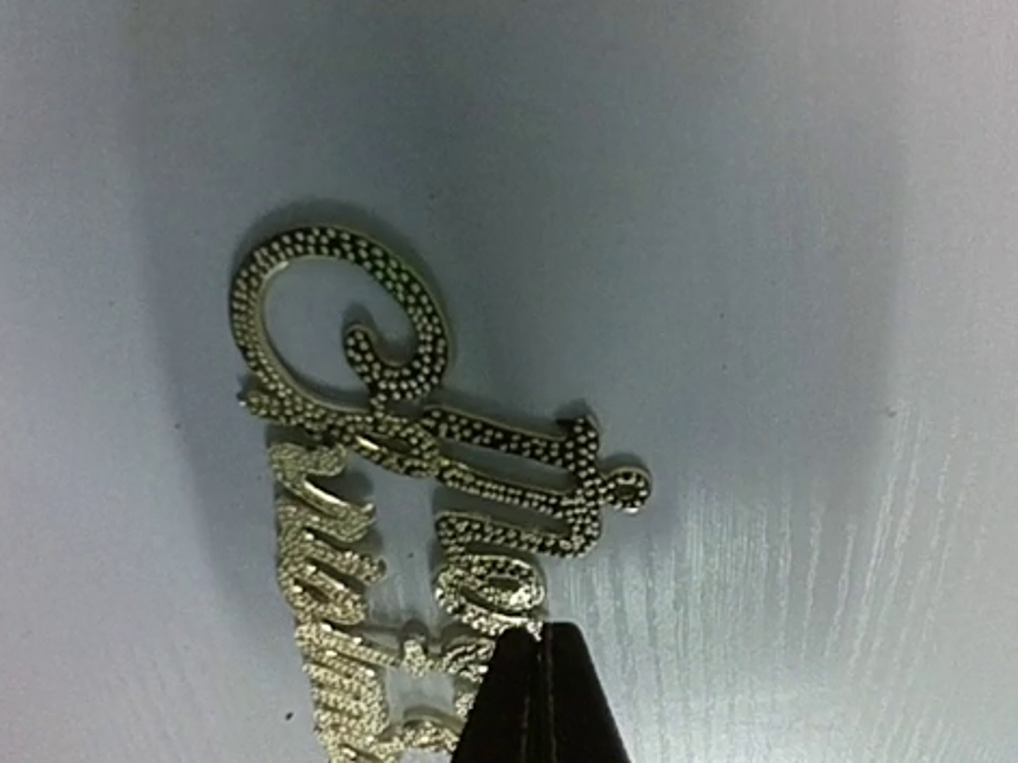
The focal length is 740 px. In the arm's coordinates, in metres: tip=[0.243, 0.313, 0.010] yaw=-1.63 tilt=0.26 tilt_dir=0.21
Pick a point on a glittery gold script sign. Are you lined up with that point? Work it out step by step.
Glittery gold script sign: pixel (487, 586)
Going straight down, the gripper lands at: (548, 599)
Error right in the picture ≈ -0.009 m
Error up in the picture ≈ 0.002 m
Picture right, in the arm's axes = (cos(yaw), sin(yaw)) = (cos(-1.63), sin(-1.63)) = (-0.059, -0.998)
Picture up, in the arm's axes = (-sin(yaw), cos(yaw)) = (0.998, -0.059)
Move = error right × picture right + error up × picture up = -0.009 × (-0.059, -0.998) + 0.002 × (0.998, -0.059) = (0.003, 0.009) m
New position = tip + move = (0.243, 0.313) + (0.003, 0.009) = (0.246, 0.322) m
Distance to move = √(0.003² + 0.009²) = 0.009 m
Lined up (within 0.02 m)? 0.009 < 0.02, so yes
